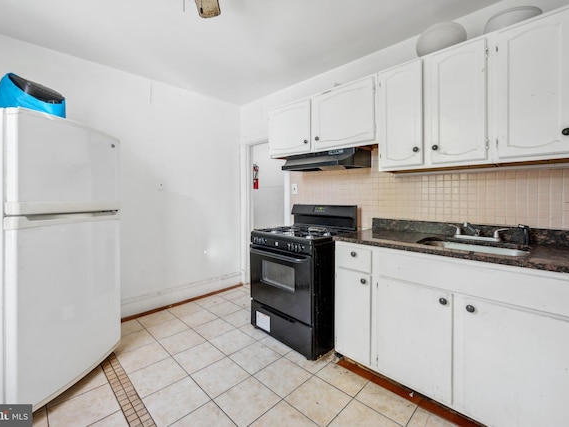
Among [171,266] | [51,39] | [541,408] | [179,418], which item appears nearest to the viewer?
[541,408]

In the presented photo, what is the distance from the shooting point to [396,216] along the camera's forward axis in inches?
87.9

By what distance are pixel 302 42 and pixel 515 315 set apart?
2.27 meters

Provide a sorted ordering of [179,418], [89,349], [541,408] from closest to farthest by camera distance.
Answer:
[541,408], [179,418], [89,349]

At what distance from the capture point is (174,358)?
2.04m

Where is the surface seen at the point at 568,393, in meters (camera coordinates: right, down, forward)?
(1.18, 0.75, 1.13)

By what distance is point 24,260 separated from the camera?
139 centimetres

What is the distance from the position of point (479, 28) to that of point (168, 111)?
111 inches

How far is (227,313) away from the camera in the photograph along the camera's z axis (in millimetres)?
2811

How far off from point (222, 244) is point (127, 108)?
5.98 feet

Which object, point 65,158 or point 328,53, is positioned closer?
point 65,158

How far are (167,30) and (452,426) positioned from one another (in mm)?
3095

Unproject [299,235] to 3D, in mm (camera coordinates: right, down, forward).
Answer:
(120, 177, 2151)

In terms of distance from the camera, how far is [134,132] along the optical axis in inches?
106

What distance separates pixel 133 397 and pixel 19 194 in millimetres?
1329

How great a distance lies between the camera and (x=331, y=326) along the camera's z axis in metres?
2.08

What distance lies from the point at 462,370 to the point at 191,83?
10.9 ft

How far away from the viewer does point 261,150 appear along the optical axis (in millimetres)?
4651

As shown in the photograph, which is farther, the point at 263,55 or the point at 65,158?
the point at 263,55

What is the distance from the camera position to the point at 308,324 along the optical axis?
6.51 feet

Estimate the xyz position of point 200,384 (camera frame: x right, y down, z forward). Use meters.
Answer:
(-0.55, 1.12, 1.75)

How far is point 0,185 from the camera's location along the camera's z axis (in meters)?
1.36

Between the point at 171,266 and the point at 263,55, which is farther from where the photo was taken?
the point at 171,266
